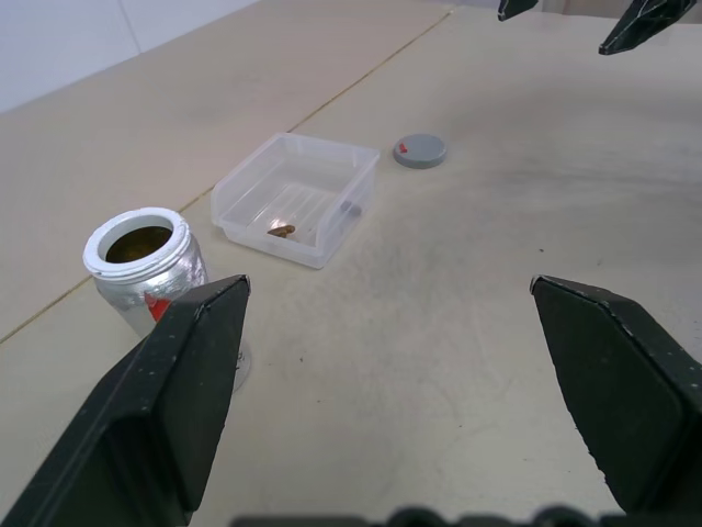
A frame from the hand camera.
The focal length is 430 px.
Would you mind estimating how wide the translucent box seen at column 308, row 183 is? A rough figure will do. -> I'd estimate 11 centimetres.
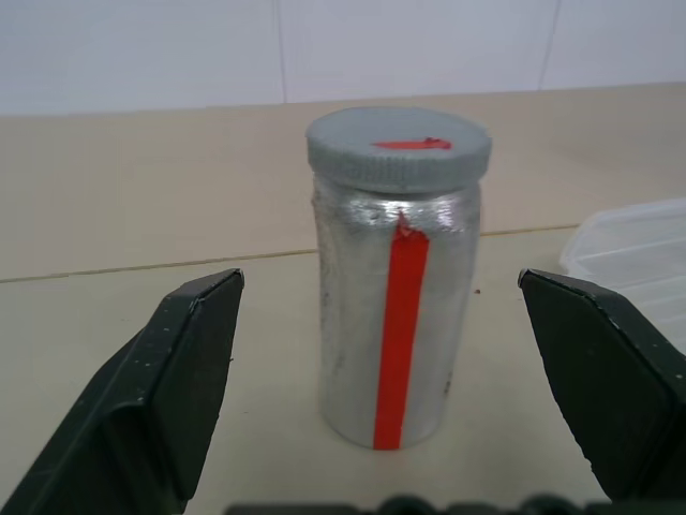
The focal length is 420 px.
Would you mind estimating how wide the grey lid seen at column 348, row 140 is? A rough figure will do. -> I'd estimate 2 centimetres.
